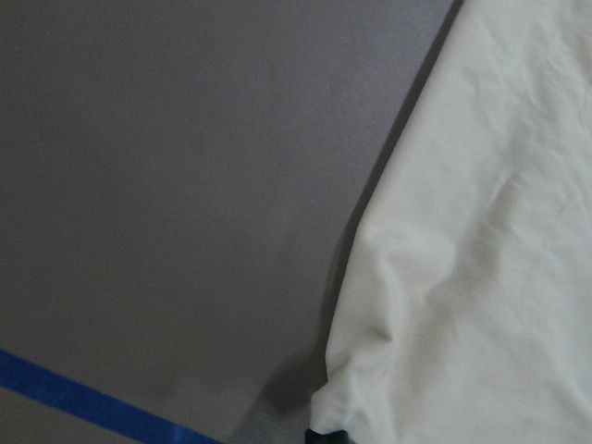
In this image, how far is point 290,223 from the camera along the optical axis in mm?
162

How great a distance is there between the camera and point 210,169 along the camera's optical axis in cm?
15.0

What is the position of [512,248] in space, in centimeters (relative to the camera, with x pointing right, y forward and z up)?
(9.4, 18.7, -1.0)

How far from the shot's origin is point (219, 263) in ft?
0.501

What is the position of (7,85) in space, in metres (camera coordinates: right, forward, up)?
(-0.086, 0.128, 0.042)

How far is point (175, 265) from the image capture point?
14.7cm

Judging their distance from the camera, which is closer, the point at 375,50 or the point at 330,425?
the point at 330,425

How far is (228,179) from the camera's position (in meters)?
0.153

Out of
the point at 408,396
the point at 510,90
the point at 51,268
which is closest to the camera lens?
the point at 51,268

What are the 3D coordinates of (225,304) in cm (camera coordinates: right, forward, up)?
(-2.5, 15.4, -2.9)

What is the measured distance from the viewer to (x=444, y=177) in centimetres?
18.0

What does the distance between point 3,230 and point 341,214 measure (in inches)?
4.48

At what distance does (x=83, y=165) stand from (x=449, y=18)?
15.8cm

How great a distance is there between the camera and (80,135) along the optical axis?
5.34 inches

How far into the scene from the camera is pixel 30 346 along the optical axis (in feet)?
0.436

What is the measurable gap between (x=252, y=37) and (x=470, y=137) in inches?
3.92

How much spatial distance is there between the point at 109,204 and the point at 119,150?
0.059ft

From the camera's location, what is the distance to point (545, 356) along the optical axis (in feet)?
0.623

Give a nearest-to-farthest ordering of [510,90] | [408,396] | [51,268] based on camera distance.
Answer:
[51,268], [408,396], [510,90]

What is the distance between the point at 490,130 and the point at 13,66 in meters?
0.180

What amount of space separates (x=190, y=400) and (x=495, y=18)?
204mm

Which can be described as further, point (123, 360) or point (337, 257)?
point (337, 257)

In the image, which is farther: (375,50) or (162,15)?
(375,50)
